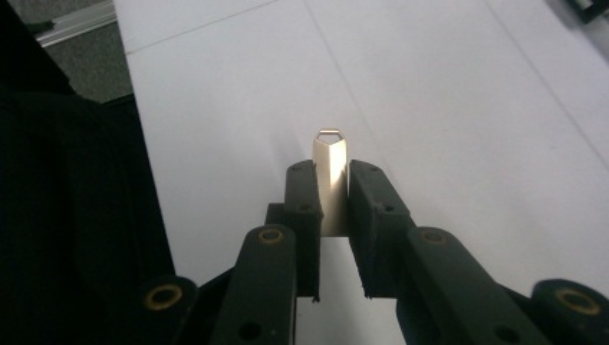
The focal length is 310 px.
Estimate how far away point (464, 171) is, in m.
0.15
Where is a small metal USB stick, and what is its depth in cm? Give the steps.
Pixel: (331, 168)
Endpoints: (329, 130), (329, 236)
Size in the image = 236 - 130 = 106 px
Physical size ≈ 3.2 cm
Depth = focal length * physical size / size in the image = 310 * 3.2 / 106 = 9.4 cm
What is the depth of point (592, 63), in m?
0.16
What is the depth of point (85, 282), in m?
0.16
